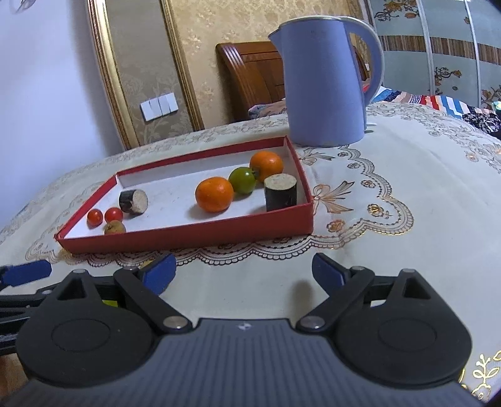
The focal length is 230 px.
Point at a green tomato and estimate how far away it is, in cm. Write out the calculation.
Position in the image: (242, 180)
Endpoints: (236, 168), (249, 193)
Apparent size = √((249 − 236)² + (193 − 168)²) = 28 px
Actual size ≈ 3.3 cm
Distance from the camera = focal length × actual size ÷ apparent size = 230 × 3.3 ÷ 28 = 27.1 cm
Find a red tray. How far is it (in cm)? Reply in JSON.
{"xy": [202, 231], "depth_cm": 20.8}
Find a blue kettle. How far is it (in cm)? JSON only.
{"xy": [326, 99], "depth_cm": 34.9}
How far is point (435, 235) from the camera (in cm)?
16.0
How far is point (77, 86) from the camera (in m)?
0.78
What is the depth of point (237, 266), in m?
0.20
